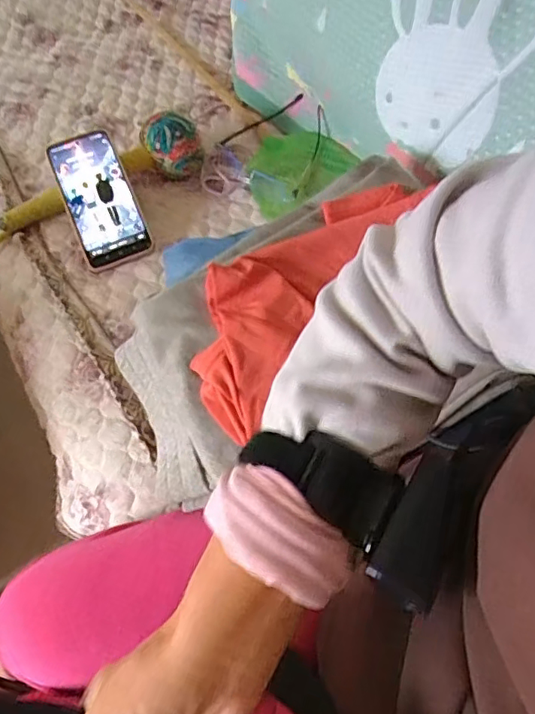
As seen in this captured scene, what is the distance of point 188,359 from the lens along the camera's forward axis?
0.455 metres

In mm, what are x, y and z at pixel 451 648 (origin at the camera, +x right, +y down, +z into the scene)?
(91, 145, 273)

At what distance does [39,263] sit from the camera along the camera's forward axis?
2.068 ft

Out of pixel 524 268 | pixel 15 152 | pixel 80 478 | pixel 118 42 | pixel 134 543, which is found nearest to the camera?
pixel 524 268

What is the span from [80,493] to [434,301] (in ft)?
1.410

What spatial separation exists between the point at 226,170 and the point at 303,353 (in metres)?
0.506

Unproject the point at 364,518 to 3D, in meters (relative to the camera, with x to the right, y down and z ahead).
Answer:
(0.046, 0.077, 0.262)

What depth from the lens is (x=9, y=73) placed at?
2.738 feet

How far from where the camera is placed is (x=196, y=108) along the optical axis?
2.629ft

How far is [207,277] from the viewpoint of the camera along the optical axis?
1.523 ft

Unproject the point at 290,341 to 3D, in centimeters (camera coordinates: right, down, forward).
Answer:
(1.8, -1.2, 44.2)

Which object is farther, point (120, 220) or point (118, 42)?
point (118, 42)

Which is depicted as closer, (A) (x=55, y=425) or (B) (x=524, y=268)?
(B) (x=524, y=268)

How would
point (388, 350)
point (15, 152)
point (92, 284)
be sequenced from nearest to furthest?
1. point (388, 350)
2. point (92, 284)
3. point (15, 152)

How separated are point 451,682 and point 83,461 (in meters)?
0.394

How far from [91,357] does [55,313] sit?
0.075 metres

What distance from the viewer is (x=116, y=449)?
1.741 ft

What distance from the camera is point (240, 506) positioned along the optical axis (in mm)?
250

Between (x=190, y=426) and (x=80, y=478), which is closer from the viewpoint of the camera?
(x=190, y=426)

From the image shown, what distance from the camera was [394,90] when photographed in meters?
0.560

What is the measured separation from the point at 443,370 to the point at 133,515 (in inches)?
14.04

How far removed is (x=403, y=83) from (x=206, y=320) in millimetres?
315

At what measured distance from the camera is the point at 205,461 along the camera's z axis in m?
0.435
